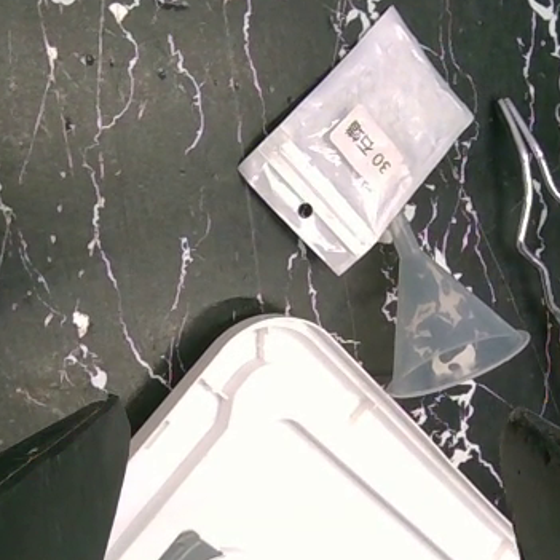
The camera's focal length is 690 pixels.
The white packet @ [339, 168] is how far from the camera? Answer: 26.7 cm
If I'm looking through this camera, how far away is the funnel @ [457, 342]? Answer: 33.3 cm
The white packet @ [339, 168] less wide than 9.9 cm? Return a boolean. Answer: true
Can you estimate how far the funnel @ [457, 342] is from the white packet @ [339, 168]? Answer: 11.1 cm
